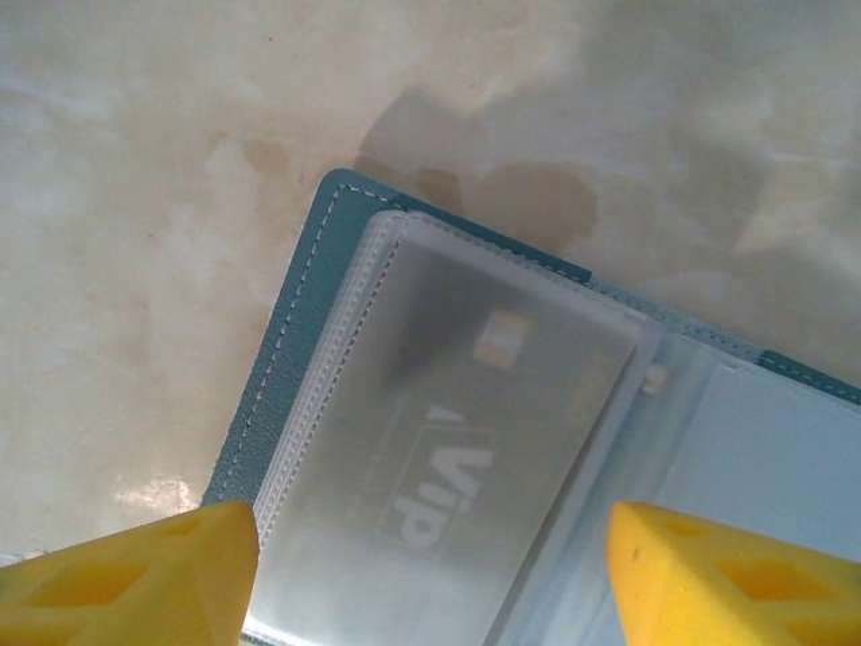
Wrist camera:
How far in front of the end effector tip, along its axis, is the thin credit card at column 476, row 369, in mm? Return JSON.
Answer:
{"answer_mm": 23}
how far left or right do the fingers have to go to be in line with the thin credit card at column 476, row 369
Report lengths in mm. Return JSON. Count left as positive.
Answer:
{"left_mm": -9}
